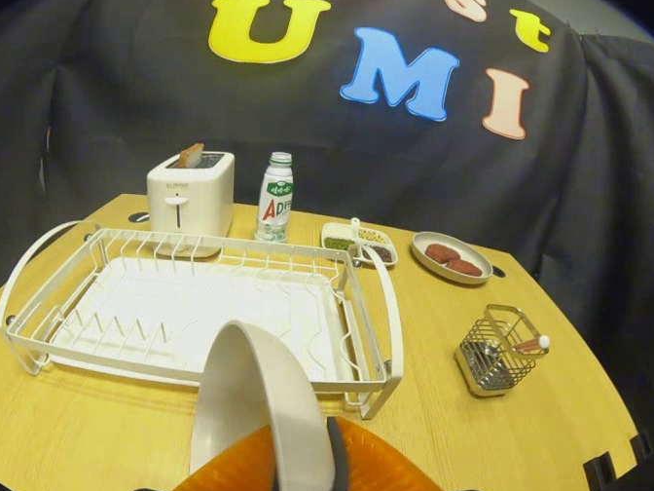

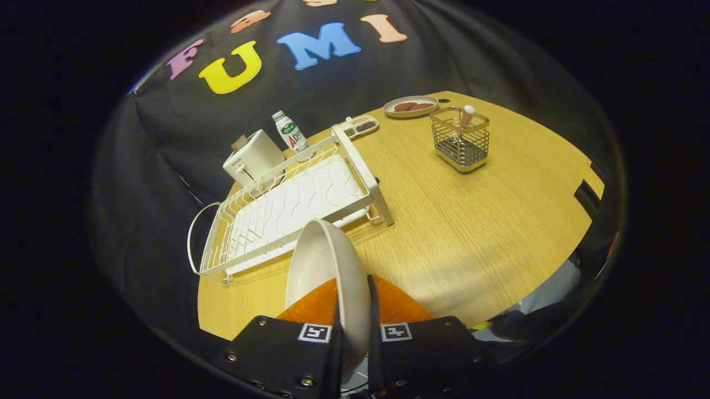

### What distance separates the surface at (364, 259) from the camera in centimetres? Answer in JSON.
{"result_cm": 25.2}

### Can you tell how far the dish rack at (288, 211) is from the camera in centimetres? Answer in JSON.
{"result_cm": 37.9}

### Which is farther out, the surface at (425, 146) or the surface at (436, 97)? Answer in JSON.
{"result": "surface at (436, 97)"}

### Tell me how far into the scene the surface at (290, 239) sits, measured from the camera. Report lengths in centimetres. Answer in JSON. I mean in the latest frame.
{"result_cm": 23.6}

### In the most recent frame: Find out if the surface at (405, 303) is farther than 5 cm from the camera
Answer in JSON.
{"result": true}

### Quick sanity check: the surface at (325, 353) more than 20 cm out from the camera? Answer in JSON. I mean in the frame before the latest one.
{"result": true}

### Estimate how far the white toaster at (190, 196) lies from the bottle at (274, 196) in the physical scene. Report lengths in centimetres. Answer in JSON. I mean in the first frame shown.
{"result_cm": 14.0}

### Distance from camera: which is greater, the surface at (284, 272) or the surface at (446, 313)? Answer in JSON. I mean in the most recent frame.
{"result": "surface at (284, 272)"}

